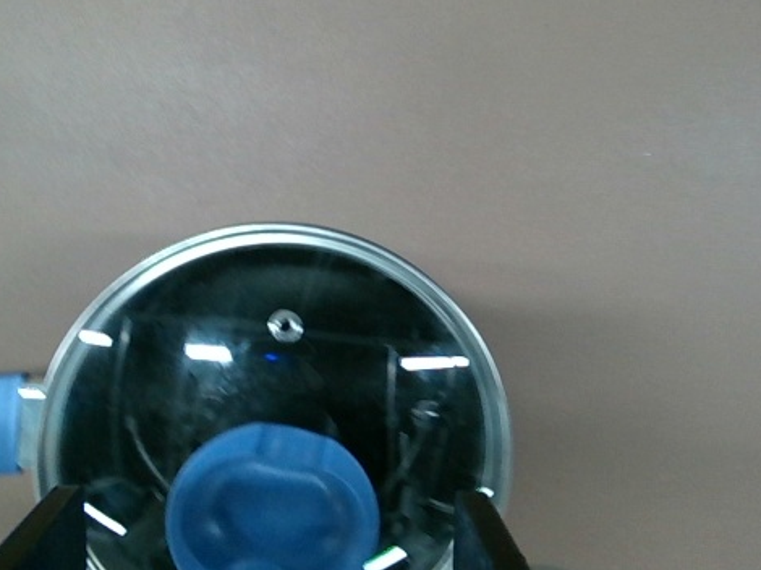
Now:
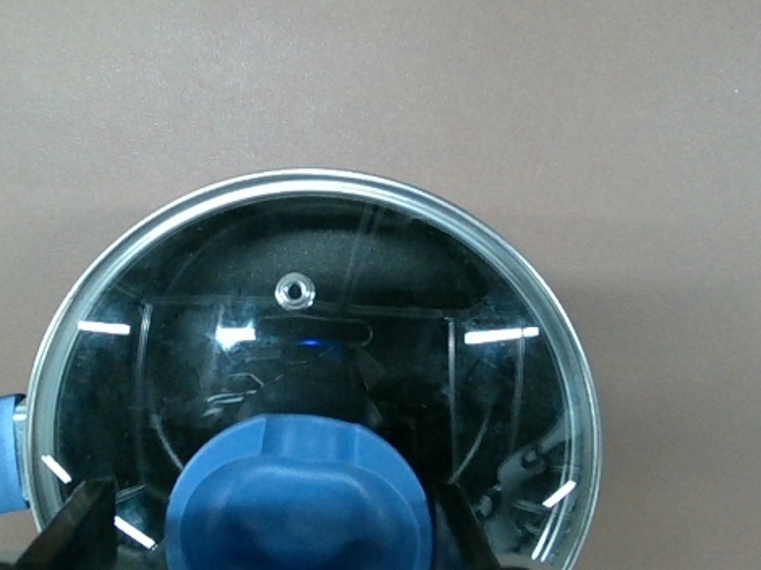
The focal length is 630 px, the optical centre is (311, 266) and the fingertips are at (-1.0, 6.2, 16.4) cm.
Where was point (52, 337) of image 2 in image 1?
[70, 342]
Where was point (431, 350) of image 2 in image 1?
[378, 373]
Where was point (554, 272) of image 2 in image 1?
[488, 298]
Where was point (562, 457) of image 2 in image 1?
[478, 467]
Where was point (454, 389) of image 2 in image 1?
[391, 405]
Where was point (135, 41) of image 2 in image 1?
[138, 74]
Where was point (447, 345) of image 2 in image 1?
[387, 369]
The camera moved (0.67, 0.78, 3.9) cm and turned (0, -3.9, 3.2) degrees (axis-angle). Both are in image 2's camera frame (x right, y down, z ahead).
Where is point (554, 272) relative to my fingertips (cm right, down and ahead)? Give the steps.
In image 1: (488, 298)
Lens distortion: small
With the camera's turn undone = (488, 298) rotated by (0, 3.9, -3.2) degrees = (537, 287)
Parallax in x = 537 - 554 = -17 px
Pixels from centre = 537 - 311 = 226 px
Depth = (focal length * move right - pixels from centre * move ahead) / parallax = (630 * 0.67 - 226 * 3.9) / (-17) = (422.1 - 881.4) / (-17) = -459.3 / (-17) = 27.0 cm
Right of the camera = (x - centre x) * depth / focal length = (554 - 311) * 27.0 / 630 = 10.4 cm
Down from the camera = (y - centre y) * depth / focal length = (272 - 266) * 27.0 / 630 = 0.3 cm
Offset = (right, down, depth) - fingertips = (10.4, 0.3, 27.0) - (-1.0, 6.2, 16.4) = (11.4, -5.9, 10.6) cm
Is that point where the fingertips would close? no
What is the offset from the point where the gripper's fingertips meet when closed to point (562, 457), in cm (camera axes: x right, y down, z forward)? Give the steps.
In image 1: (478, 467)
Lens distortion: small
With the camera's turn undone = (478, 467) rotated by (0, 3.9, -3.2) degrees = (536, 460)
Parallax in x = 536 - 562 = -26 px
Pixels from centre = 536 - 311 = 225 px
Depth = (focal length * move right - pixels from centre * move ahead) / parallax = (630 * 0.67 - 225 * 3.9) / (-26) = (422.1 - 877.5) / (-26) = -455.4 / (-26) = 17.5 cm
Right of the camera = (x - centre x) * depth / focal length = (562 - 311) * 17.5 / 630 = 7.0 cm
Down from the camera = (y - centre y) * depth / focal length = (457 - 266) * 17.5 / 630 = 5.3 cm
Offset = (right, down, depth) - fingertips = (7.0, 5.3, 17.5) - (-1.0, 6.2, 16.4) = (8.0, -0.9, 1.1) cm
Is that point where the fingertips would close? no
